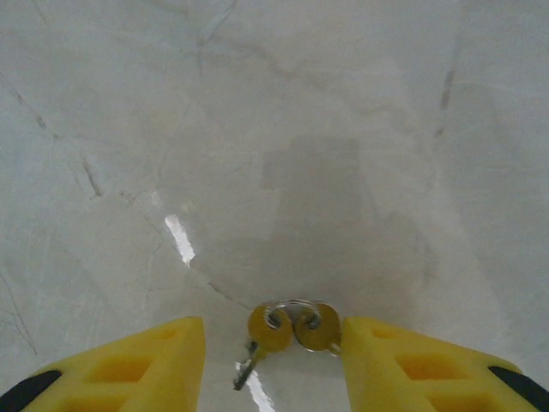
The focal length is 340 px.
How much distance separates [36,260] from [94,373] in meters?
0.064

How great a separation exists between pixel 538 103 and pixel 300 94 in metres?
0.063

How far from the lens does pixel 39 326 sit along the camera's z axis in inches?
4.40

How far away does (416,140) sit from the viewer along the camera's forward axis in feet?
0.304

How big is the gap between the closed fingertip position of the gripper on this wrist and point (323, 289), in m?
0.020

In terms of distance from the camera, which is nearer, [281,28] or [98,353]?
[98,353]

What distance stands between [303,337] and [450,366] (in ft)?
0.132

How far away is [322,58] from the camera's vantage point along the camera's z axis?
0.307ft

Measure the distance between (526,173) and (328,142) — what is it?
5.4cm

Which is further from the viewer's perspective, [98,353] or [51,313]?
[51,313]

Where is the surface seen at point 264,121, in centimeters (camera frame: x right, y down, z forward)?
(-0.1, -2.5, 9.7)

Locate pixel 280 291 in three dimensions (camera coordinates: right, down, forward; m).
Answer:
(0.003, 0.025, 0.101)

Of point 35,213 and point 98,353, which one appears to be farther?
point 35,213

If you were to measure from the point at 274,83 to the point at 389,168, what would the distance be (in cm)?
4.1

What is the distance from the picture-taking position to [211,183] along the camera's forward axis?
10.0 centimetres

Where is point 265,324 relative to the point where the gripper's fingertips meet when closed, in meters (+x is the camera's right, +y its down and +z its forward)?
(-0.002, -0.001, 0.004)

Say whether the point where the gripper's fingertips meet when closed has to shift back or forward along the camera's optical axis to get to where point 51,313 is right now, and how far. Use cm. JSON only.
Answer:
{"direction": "forward", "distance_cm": 1.8}

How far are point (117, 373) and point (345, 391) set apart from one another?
0.218 feet

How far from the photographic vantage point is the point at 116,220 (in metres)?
0.105

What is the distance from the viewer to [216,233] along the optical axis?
4.00 inches

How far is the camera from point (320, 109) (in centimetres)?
9.5

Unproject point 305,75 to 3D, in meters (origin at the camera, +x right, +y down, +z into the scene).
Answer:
(0.010, -0.037, 0.094)

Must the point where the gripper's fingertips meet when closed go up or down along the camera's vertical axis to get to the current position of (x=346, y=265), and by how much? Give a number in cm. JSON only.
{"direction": "up", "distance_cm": 1.8}

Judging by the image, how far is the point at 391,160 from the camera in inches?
3.70

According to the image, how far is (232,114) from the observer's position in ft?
0.321
